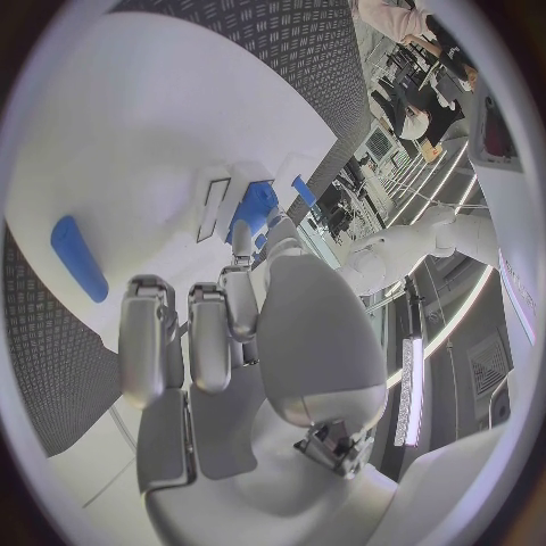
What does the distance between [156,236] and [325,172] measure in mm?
410

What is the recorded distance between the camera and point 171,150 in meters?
0.062

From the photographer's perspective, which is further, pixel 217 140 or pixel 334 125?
pixel 334 125

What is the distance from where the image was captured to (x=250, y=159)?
0.392ft

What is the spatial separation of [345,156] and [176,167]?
0.504 m

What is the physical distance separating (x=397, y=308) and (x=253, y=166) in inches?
105.74

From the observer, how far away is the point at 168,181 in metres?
0.075

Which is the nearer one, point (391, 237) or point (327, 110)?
point (327, 110)

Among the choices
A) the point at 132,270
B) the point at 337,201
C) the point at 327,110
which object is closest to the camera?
the point at 132,270

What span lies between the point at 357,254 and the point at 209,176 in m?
0.317

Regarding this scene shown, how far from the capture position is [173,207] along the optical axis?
0.300 feet

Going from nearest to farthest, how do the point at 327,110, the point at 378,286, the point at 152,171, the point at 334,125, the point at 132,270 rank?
the point at 152,171 → the point at 132,270 → the point at 327,110 → the point at 334,125 → the point at 378,286

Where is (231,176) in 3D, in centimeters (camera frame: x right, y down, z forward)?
(-2.6, -5.5, 10.0)

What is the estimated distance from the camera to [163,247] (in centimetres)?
10.9

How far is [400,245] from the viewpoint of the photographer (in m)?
0.278

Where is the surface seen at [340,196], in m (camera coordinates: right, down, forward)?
(0.768, -0.644, 1.433)

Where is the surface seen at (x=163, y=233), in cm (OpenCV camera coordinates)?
(-7.9, -2.4, 9.9)

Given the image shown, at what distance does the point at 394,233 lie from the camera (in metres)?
0.289

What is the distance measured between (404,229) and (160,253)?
1.556ft

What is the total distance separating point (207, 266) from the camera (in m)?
0.211

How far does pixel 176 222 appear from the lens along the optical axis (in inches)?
4.09

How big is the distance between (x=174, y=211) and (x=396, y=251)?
16.11 inches

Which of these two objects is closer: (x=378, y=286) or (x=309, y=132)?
(x=309, y=132)
